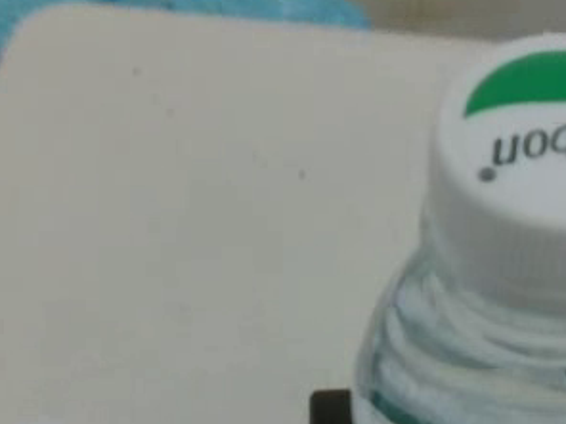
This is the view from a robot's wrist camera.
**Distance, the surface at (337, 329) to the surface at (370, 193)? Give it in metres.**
0.079

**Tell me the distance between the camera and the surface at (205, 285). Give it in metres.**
0.489

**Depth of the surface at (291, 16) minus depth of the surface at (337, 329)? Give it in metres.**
0.260

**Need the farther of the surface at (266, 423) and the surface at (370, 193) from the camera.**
surface at (370, 193)

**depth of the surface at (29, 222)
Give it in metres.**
0.516

